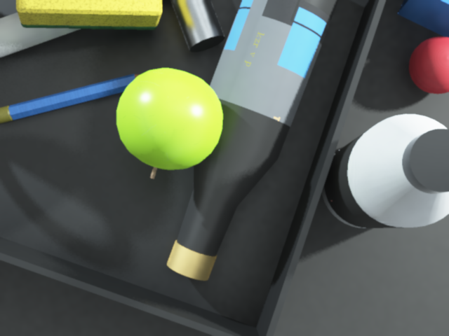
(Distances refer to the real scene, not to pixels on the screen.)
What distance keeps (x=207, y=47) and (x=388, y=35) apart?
0.13 m

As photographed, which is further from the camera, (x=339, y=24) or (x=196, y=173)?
(x=339, y=24)

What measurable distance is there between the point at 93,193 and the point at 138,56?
105 mm

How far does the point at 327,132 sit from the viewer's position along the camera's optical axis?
0.43 metres

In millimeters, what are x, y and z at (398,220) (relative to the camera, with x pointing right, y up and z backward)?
(93, -28, -342)

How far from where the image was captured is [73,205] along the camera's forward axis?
1.506ft

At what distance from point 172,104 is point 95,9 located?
0.333 ft

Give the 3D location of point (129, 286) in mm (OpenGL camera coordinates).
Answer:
(-64, -80, -433)

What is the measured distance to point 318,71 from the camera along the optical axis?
469 millimetres

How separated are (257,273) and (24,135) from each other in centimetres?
19.3

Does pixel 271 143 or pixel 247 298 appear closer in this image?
pixel 271 143

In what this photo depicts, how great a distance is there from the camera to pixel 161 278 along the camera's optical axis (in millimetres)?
454

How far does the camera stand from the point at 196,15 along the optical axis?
44.6cm

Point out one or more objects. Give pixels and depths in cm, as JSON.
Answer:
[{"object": "ball", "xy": [431, 65], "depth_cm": 43.6}, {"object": "bottle", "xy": [391, 175], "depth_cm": 32.5}]

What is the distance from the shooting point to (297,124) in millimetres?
465

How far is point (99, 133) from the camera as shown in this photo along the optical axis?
0.46 m

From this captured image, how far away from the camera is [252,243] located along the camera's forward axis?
1.499 feet

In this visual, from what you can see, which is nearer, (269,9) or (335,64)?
(269,9)
